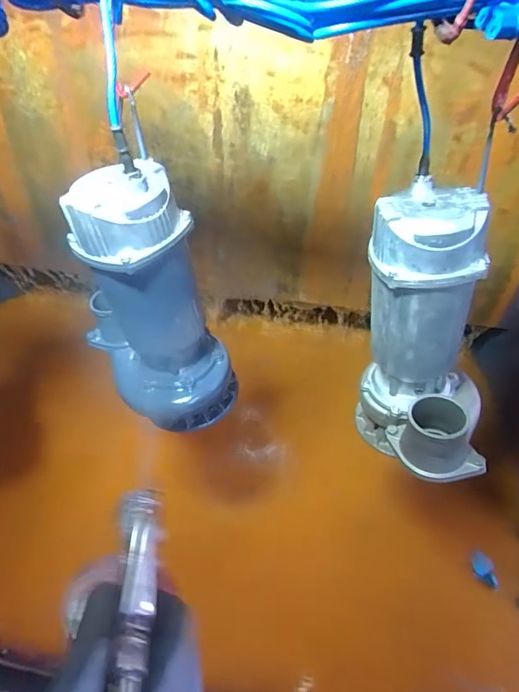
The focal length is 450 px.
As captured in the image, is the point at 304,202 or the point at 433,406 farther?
the point at 304,202

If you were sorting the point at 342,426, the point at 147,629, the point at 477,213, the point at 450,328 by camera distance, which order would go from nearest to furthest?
the point at 147,629
the point at 477,213
the point at 450,328
the point at 342,426

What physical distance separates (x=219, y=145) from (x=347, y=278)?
0.541m

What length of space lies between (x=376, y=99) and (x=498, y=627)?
1.249 metres

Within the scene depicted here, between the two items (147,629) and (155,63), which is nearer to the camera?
(147,629)

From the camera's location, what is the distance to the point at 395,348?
593mm

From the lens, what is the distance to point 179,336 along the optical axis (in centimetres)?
61.9

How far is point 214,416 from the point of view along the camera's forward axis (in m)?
0.725

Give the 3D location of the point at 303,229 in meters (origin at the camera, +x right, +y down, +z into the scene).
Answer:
(0.133, -0.352, 1.342)

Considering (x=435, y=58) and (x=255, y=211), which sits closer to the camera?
(x=435, y=58)

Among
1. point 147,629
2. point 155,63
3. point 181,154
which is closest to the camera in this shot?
point 147,629

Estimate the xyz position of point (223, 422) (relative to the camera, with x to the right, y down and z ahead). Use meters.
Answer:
(-0.117, 0.248, 1.443)

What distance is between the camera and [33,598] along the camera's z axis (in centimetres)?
100.9

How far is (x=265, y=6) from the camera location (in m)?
0.453

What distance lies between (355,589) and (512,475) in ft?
1.757

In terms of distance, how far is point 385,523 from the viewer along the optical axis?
47.21 inches

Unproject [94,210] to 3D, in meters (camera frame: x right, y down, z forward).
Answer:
(-0.176, -0.144, 0.473)

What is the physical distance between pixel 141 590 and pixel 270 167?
1.196m

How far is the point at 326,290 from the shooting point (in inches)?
56.58

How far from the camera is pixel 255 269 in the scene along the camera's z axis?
57.24 inches

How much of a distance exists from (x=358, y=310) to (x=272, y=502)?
68.5 centimetres

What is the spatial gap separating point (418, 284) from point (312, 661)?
35.51 inches

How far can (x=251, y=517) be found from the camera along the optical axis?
122.4 cm
